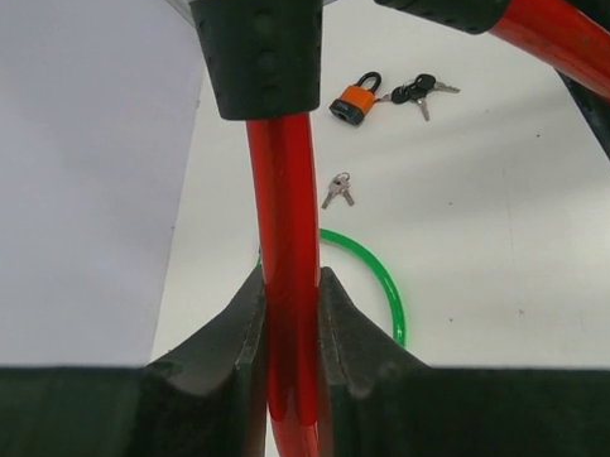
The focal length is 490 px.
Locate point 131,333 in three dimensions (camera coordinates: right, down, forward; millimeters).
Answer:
(-221, 135, 630)

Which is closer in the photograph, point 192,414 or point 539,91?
point 192,414

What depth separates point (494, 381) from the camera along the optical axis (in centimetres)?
3.4

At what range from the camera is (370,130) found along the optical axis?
0.60m

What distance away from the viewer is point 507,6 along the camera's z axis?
10.1 cm

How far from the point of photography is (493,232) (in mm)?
471

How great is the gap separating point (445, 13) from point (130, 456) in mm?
99

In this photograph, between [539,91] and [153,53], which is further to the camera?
[153,53]

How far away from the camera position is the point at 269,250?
0.345 ft

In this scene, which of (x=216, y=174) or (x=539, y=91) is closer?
(x=539, y=91)

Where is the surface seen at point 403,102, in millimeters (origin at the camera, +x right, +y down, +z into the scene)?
(118, -151, 585)

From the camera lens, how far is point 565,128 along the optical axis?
47.0 centimetres

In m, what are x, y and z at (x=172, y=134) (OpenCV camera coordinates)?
(-0.203, -0.144, 0.746)

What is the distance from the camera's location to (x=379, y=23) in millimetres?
657

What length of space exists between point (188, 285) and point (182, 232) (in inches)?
3.39

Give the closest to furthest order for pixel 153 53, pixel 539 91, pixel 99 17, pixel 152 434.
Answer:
pixel 152 434 → pixel 539 91 → pixel 99 17 → pixel 153 53

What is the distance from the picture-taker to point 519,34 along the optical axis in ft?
0.35

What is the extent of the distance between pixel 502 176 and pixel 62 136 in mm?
500

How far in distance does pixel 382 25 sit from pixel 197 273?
1.362 ft

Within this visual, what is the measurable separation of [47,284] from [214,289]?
0.634 feet

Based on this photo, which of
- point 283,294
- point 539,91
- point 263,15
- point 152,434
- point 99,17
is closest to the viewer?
point 152,434

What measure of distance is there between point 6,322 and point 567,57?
21.61 inches

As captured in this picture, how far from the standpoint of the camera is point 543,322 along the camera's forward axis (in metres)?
0.42
